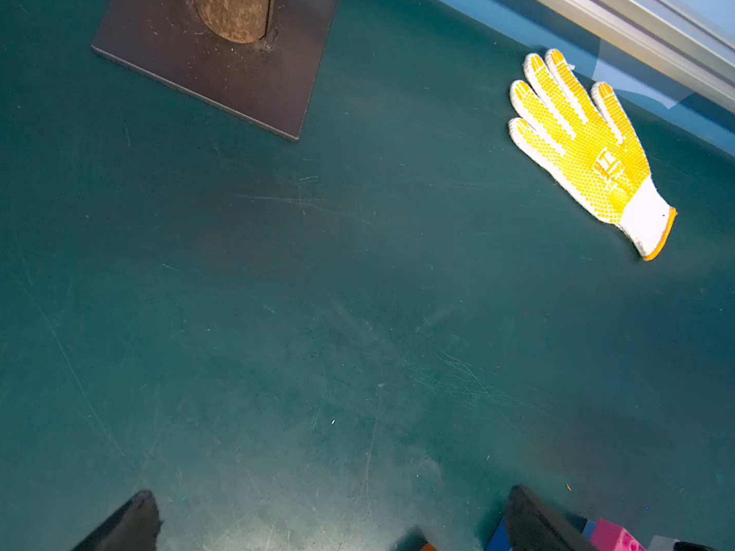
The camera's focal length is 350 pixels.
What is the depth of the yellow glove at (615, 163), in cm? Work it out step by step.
Actual span ≈ 20.3 cm
Edges: (530, 84), (674, 218)
Apparent span = √((674 − 530)² + (218 − 84)²) = 197 px
Depth = focal length × actual span ÷ apparent span = 350 × 20.3 ÷ 197 = 36.1 cm
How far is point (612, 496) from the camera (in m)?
0.312
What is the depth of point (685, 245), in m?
0.391
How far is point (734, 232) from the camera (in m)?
0.423
